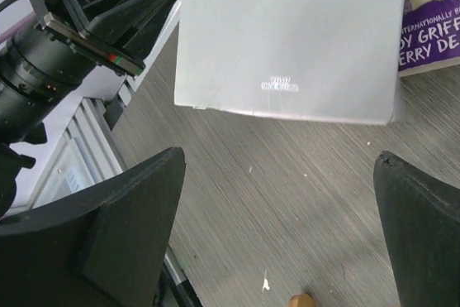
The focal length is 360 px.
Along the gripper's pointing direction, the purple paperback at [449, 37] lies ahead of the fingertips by 0.131 m.
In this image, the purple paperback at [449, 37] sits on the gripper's right.
